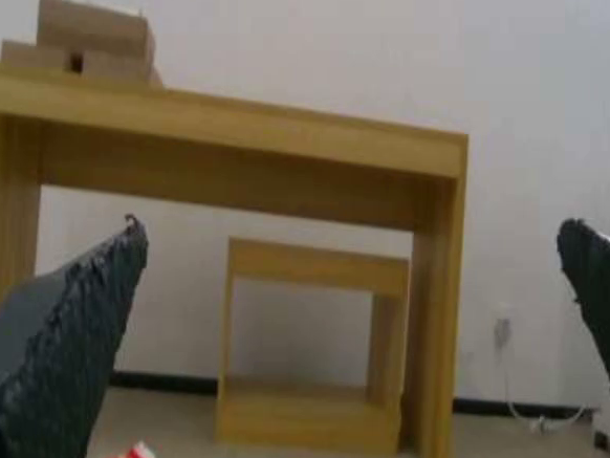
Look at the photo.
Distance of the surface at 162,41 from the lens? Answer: 204.9 centimeters
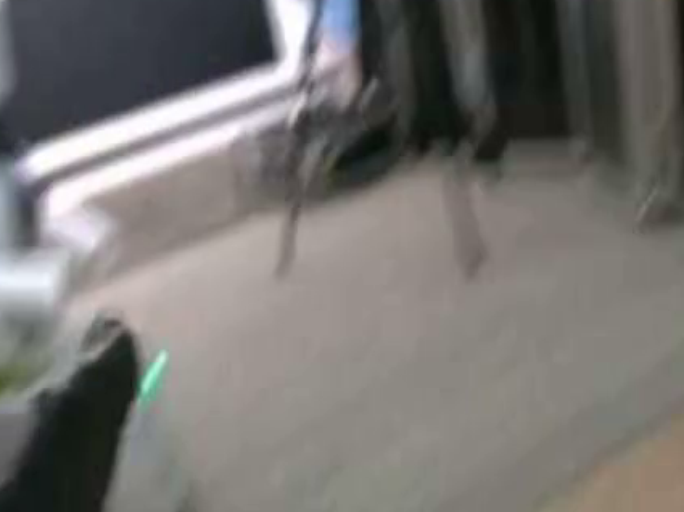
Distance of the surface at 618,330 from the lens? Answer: 147.8 centimeters
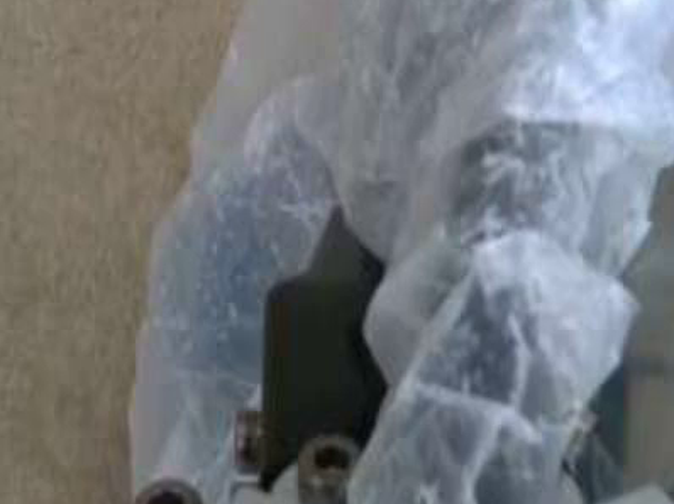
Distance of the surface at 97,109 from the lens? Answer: 37.7 centimeters
